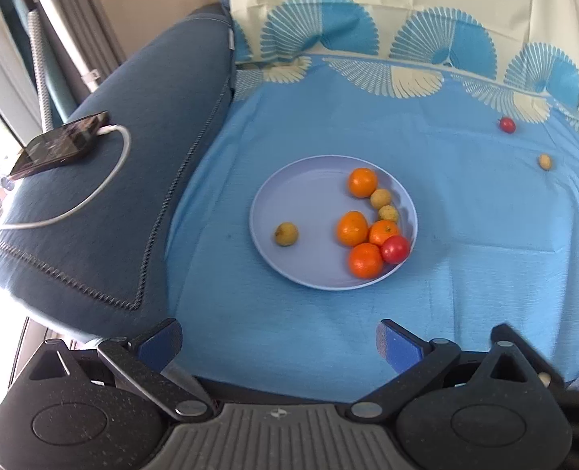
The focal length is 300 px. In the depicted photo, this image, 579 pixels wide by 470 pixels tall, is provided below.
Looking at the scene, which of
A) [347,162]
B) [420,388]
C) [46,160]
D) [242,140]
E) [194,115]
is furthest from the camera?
[242,140]

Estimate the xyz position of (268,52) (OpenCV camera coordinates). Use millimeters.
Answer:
(-44, -400, 564)

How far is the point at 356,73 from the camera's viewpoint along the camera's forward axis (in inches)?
21.14

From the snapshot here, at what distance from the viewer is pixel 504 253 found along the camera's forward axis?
0.31 m

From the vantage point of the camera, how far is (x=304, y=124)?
1.558ft

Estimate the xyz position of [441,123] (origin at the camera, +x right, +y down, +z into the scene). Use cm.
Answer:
(26.7, -19.8, 45.0)

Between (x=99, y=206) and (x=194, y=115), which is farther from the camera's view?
(x=194, y=115)

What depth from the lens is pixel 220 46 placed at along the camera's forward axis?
19.84 inches

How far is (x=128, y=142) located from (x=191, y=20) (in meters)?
0.49

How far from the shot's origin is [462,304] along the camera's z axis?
0.28 meters

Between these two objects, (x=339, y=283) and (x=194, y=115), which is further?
(x=194, y=115)

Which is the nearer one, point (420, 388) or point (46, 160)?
point (420, 388)

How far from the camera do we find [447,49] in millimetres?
505

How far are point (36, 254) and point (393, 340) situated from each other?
291mm

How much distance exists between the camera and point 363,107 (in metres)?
0.49

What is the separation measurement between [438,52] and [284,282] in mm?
610

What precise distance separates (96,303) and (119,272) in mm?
46

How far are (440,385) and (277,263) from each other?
10.30 inches

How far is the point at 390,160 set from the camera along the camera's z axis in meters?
0.41

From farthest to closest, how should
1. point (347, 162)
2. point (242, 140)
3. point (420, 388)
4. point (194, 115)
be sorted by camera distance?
1. point (242, 140)
2. point (194, 115)
3. point (347, 162)
4. point (420, 388)

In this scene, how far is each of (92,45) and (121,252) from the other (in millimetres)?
813

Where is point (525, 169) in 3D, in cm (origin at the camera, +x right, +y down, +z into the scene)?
(40.1, -11.6, 38.0)

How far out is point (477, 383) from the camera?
6.2cm
